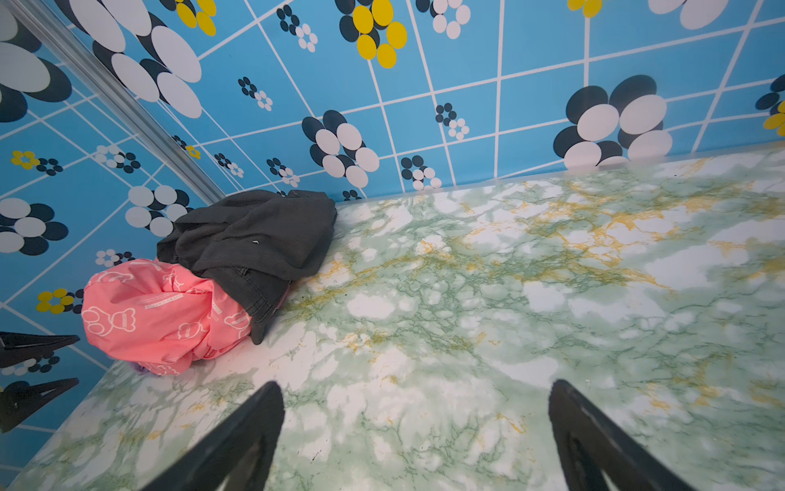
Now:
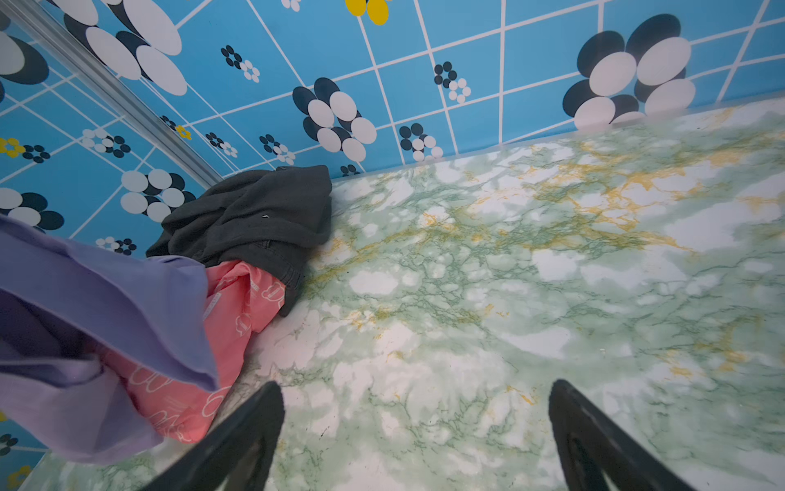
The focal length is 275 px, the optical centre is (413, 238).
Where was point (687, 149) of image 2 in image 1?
[665, 194]
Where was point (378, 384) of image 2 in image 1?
[372, 408]
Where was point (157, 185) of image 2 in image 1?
[162, 201]
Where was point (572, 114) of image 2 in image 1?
[561, 155]
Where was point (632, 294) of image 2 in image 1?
[615, 328]
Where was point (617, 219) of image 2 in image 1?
[602, 256]
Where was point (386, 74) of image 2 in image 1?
[391, 111]
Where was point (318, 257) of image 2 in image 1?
[317, 279]
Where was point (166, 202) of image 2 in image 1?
[169, 217]
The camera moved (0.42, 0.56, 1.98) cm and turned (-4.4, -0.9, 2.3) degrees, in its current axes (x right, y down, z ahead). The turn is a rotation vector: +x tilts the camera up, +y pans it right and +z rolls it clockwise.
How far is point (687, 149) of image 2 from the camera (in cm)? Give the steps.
In image 1: (665, 194)
Lens distortion: small
Without the rotation = (665, 194) rotated by (4.4, 0.9, -2.3) degrees = (675, 161)
Parallax in x = 675 - 687 = -12 px
Pixels from centre = 675 - 413 = 262 px
Depth = (focal length × move right - pixels from centre × move ahead) / parallax = (275 × 0.42 - 262 × 1.98) / (-12) = (115.5 - 518.76) / (-12) = -403.26 / (-12) = 33.6 cm
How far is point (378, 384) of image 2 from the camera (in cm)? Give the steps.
In image 1: (372, 408)
Lens distortion: small, but non-square pixels can throw off triangulation
Depth ≈ 31.4 cm
